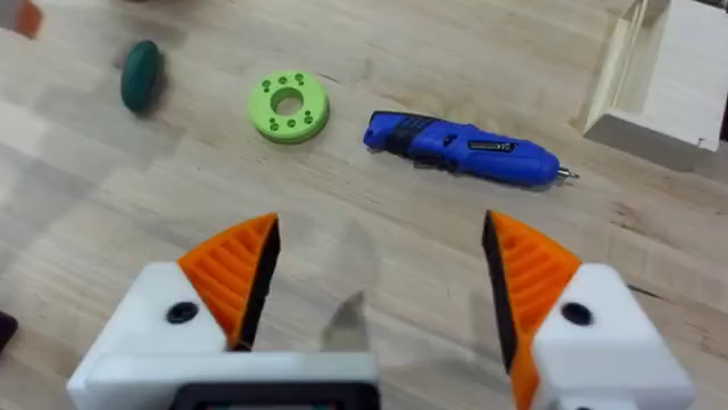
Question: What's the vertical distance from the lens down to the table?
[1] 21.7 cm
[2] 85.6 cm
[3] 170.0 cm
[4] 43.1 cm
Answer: 4

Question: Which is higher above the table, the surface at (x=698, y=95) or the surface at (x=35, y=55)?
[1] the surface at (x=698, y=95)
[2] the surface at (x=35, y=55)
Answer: 1

